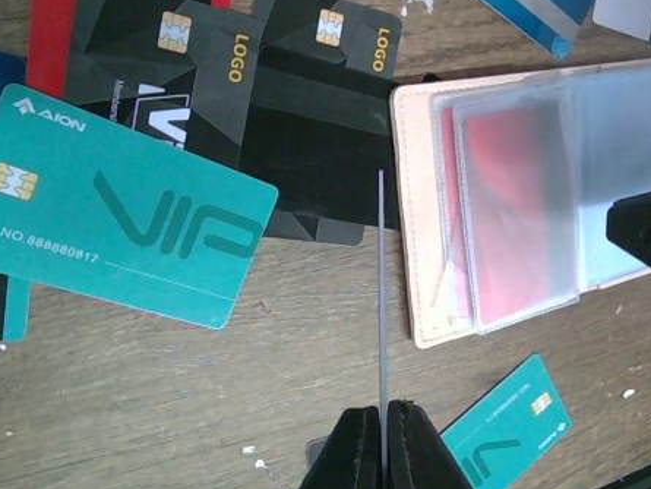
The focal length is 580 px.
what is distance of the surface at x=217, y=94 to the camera 18.8 centimetres
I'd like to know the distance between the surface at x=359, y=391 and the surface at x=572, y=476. 14.5 centimetres
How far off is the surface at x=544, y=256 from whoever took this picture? 23.7 centimetres
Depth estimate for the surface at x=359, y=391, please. 23.4 centimetres
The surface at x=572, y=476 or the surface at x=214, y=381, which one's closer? The surface at x=214, y=381
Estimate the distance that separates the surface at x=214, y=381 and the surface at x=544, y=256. 14.2 centimetres
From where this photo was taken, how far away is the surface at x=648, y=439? 30.9 centimetres
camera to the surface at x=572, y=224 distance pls 24.3 centimetres
